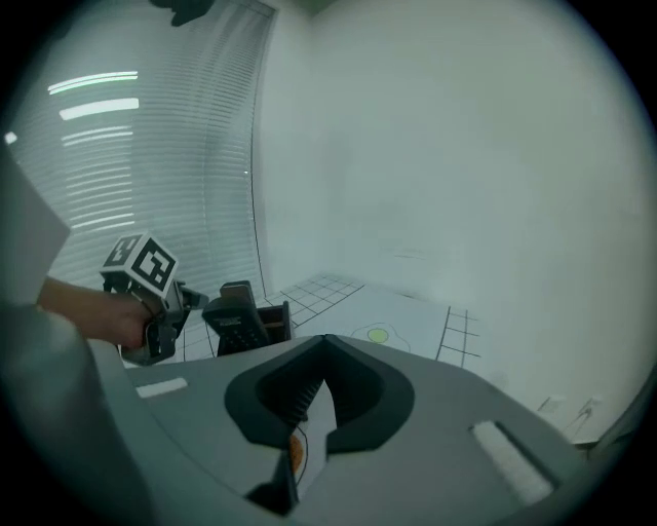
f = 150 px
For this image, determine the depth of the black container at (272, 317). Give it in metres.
0.250 m
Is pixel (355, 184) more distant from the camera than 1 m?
no
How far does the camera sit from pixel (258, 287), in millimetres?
543 mm
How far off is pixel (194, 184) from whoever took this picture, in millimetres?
351 mm
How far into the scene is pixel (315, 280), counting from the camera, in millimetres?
669 mm
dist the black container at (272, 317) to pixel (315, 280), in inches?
16.6 in
